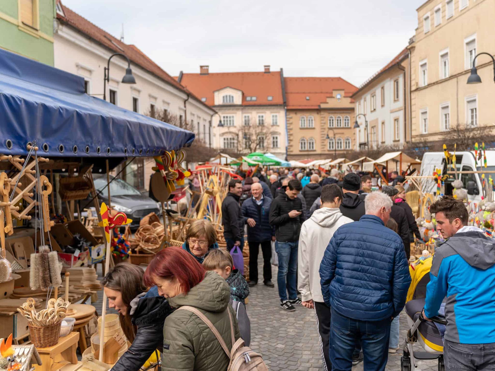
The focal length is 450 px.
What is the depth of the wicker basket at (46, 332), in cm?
329.5
